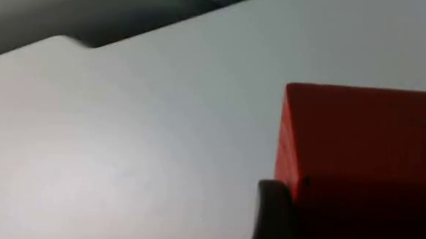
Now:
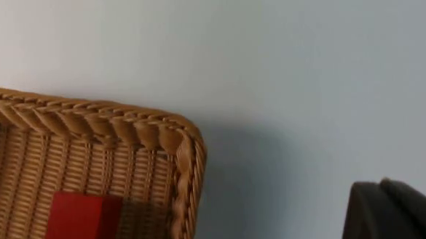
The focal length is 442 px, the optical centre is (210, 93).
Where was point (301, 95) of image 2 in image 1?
out of view
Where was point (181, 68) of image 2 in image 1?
hidden
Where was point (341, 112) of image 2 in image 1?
out of view
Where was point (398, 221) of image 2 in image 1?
on the gripper
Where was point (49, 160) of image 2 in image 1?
out of view
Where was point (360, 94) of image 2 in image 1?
out of view
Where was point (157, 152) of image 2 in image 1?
out of view
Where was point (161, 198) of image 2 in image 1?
out of view
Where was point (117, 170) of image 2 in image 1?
out of view
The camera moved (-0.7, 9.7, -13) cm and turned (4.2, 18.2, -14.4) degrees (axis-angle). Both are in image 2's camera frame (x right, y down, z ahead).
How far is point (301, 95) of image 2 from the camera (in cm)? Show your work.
Same point in image 1: out of view, so can't triangulate
Depth ≈ 47.3 cm
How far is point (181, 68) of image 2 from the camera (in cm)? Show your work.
Same point in image 1: hidden, so can't triangulate
Depth ≈ 50.0 cm
